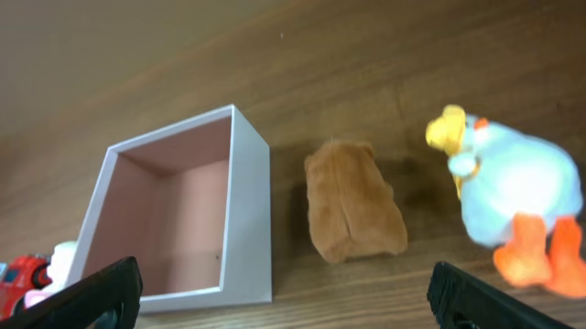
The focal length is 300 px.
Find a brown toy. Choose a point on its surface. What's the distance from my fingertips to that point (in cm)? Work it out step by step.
Where the fingertips would meet: at (289, 272), depth ~ 9.5 cm
Brown toy: at (357, 225), depth ~ 23.0 cm
Ahead = object depth - fingertip depth = 23.0 - 9.5 = 13.5 cm
Right of the fingertips ~ 5.2 cm
Down from the fingertips ~ 1.3 cm
Straight-line distance = sqrt(ahead**2 + right**2 + down**2) = sqrt(13.5**2 + 5.2**2 + 1.3**2) = 14.5 cm
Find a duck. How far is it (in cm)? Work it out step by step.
Pixel: (514, 172)
Edges: (485, 118), (565, 296)
Size in the image = sqrt((565 - 485)**2 + (296 - 118)**2) = 195 px
Actual size ~ 14.5 cm
Depth = focal length * actual size / size in the image = 300 * 14.5 / 195 = 22.3 cm
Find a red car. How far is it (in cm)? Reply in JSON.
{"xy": [23, 277], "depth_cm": 40.3}
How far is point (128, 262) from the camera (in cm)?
8.7
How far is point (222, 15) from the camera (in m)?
0.567
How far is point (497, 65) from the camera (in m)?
0.327
